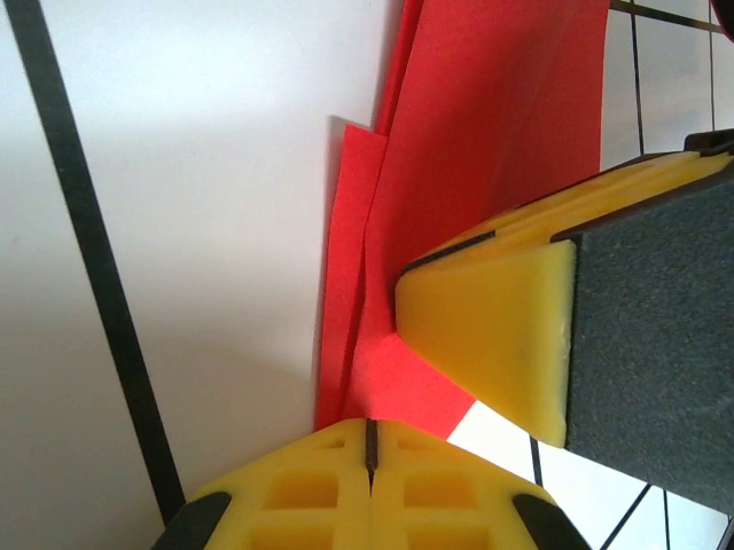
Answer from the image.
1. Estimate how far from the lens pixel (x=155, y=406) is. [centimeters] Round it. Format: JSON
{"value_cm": 7}
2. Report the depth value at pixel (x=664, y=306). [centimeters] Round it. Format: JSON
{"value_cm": 7}
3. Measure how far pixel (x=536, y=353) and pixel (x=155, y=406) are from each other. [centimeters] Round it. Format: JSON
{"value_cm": 6}
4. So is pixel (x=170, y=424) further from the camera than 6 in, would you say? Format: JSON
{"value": false}
